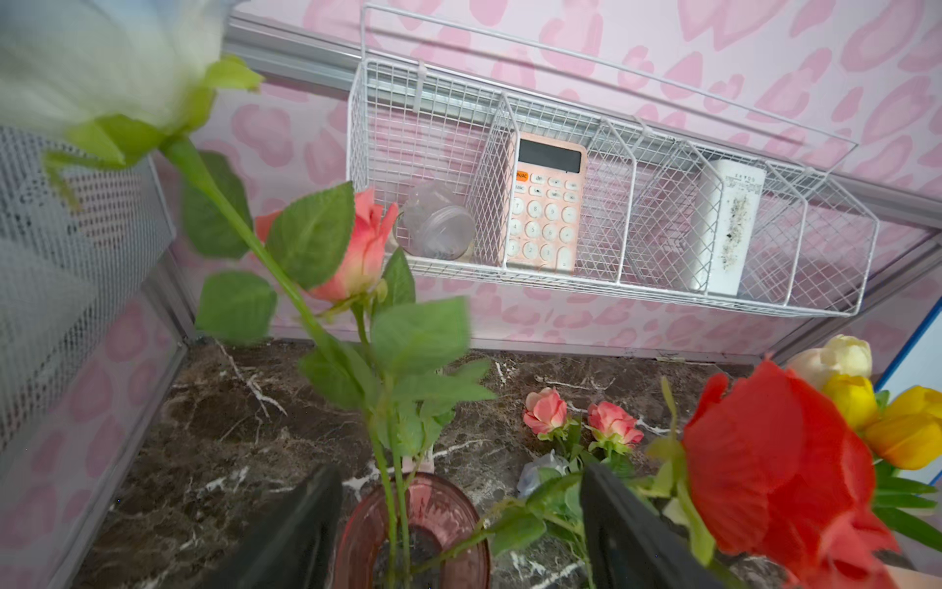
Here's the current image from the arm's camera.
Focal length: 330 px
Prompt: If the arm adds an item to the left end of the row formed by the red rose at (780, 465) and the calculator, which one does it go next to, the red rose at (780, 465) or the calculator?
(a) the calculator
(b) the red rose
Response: a

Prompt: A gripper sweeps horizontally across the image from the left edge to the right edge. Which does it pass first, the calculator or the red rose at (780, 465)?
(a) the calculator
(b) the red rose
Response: a

